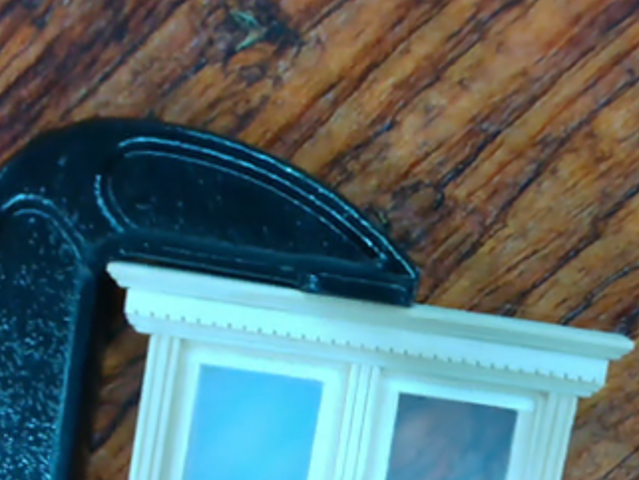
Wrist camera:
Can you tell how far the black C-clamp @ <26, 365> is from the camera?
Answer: roughly 29.2 centimetres
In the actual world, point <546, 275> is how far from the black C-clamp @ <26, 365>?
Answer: roughly 16.9 centimetres
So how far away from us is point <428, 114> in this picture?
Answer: roughly 29.3 centimetres
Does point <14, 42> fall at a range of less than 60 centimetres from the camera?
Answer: yes
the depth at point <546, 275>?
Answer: roughly 29.4 centimetres
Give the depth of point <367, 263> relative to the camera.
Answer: roughly 27.7 centimetres
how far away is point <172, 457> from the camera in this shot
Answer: roughly 29.2 centimetres
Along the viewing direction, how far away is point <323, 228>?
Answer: roughly 27.9 centimetres
